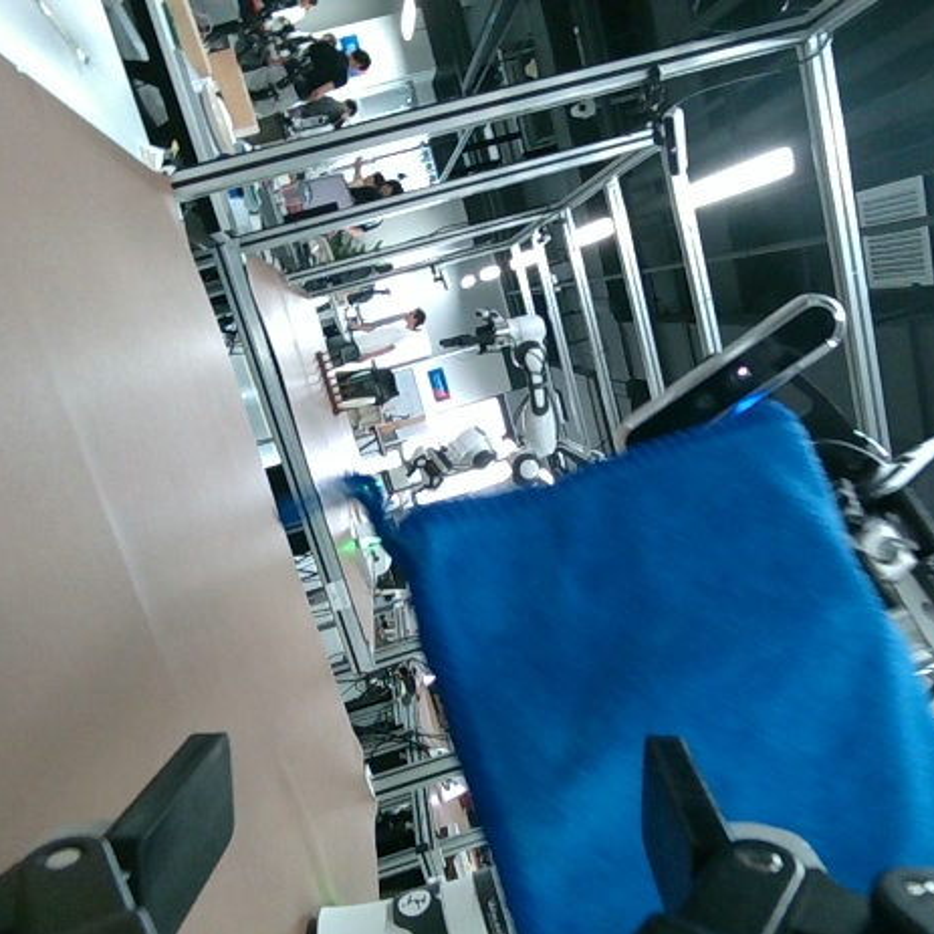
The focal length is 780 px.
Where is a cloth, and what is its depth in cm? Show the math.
Location: (678, 590)
Edge pixels: (463, 759), (881, 611)
Apparent size = √((881 − 463)² + (759 − 611)²) = 443 px
Actual size ≈ 11.4 cm
Distance from the camera = focal length × actual size / apparent size = 780 × 11.4 / 443 = 20.1 cm
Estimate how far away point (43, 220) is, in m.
0.703
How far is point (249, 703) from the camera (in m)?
0.890
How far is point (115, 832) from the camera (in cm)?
11.8
